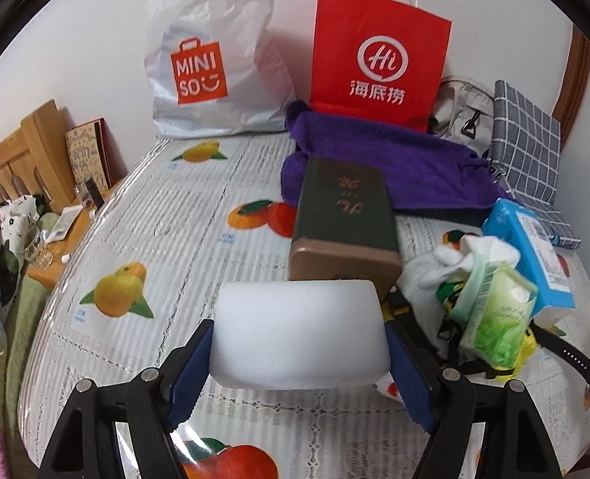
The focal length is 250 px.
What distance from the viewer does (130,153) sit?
0.584m

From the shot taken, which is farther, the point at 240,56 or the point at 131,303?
the point at 240,56

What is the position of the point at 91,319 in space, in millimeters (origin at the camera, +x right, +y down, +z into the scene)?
(-191, 70, 169)

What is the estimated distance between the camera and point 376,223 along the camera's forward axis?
0.182 metres

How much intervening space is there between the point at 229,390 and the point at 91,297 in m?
0.166

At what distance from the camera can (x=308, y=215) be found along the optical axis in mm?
184

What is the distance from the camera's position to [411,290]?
21.5cm

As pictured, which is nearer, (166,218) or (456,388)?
(456,388)

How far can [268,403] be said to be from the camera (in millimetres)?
147

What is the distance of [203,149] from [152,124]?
0.324 meters

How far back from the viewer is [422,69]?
1.049ft

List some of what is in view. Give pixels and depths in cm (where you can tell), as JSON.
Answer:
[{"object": "green tissue pack", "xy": [497, 308], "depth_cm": 13.5}, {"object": "red paper bag", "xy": [381, 54], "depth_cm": 31.4}, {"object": "beige backpack", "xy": [463, 111], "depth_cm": 37.2}, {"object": "purple towel", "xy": [407, 164], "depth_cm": 36.7}, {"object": "blue tissue pack", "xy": [529, 251]}, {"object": "white MINISO bag", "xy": [209, 54], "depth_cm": 26.0}]

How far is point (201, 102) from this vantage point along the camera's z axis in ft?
1.054

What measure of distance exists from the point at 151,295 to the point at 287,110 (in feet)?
1.151

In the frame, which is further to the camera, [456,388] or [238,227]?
[238,227]

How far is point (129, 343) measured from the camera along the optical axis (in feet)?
0.536

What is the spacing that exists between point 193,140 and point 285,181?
0.740 ft

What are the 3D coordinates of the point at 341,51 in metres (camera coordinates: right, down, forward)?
(0.074, -0.309, 0.323)
